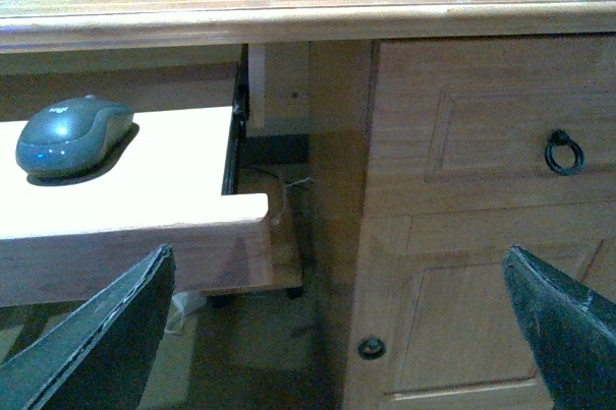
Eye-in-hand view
How far the fingers are from the round knob located at <559, 139>?
0.386 meters in a straight line.
The mouse, left of the hand or right of it?
Should be left.
Let me know the depth of the mouse.
The camera is 0.250 meters from the mouse.
